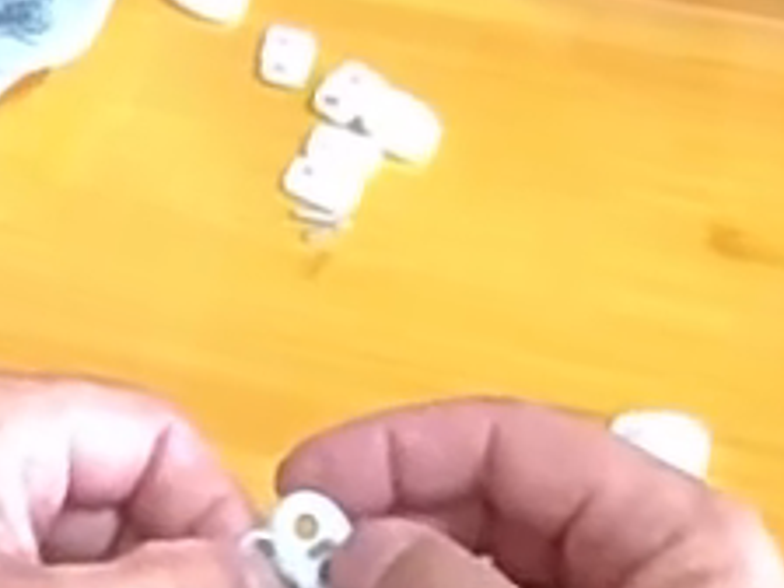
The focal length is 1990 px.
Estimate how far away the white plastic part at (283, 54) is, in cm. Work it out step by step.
Opposite edges: (287, 24), (287, 92)
Physical span ≈ 1.9 cm
Span in pixels = 92 - 24 = 68 px
Depth = focal length · physical span / span in pixels = 1990 · 1.9 / 68 = 55.6 cm
